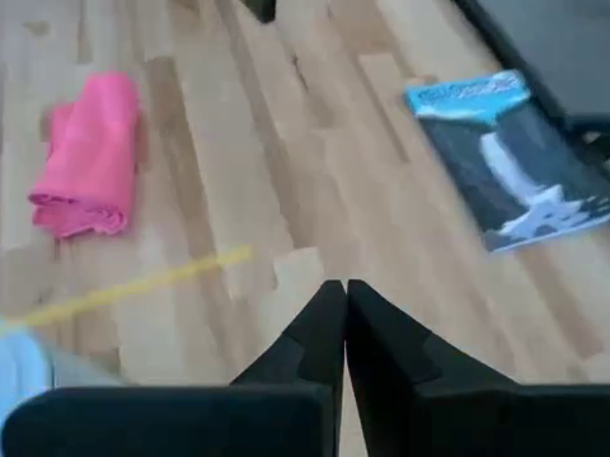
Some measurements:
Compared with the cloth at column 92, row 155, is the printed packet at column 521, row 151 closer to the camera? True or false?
False
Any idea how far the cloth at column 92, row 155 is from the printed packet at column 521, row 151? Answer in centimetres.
Roughly 44.6 centimetres.
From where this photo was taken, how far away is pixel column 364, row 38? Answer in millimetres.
Estimated at 542 millimetres.
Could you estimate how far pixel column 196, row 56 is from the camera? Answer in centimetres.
Close to 49.3 centimetres.
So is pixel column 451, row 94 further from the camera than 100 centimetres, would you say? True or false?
False
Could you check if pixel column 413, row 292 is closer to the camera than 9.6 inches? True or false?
False
